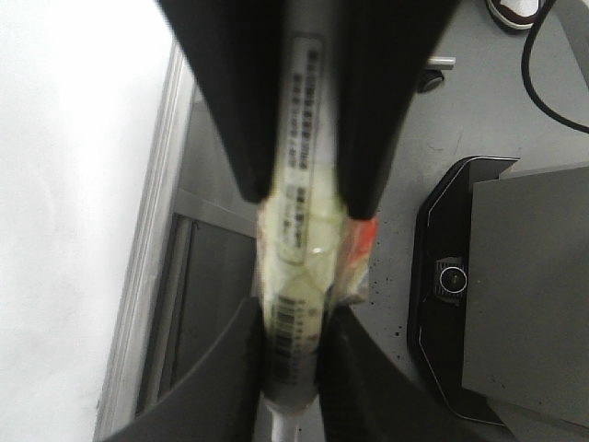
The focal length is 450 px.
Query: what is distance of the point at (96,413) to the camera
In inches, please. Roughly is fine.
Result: In this image, the depth of the point at (96,413) is roughly 10 inches.
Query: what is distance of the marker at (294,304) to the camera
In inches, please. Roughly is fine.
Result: In this image, the depth of the marker at (294,304) is roughly 4 inches.
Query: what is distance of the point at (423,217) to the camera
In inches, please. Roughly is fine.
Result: In this image, the depth of the point at (423,217) is roughly 38 inches.
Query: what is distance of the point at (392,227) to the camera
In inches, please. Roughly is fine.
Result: In this image, the depth of the point at (392,227) is roughly 41 inches.
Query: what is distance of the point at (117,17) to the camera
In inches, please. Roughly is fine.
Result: In this image, the depth of the point at (117,17) is roughly 10 inches.
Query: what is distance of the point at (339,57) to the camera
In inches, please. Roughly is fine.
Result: In this image, the depth of the point at (339,57) is roughly 3 inches.
